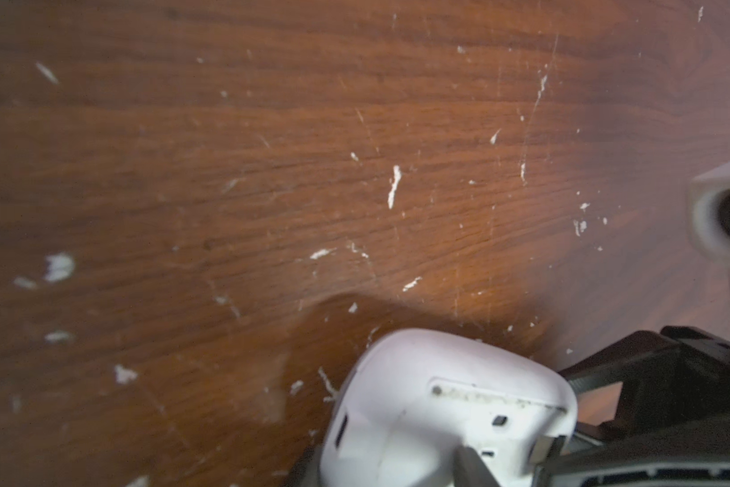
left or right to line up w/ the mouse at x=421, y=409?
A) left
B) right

B

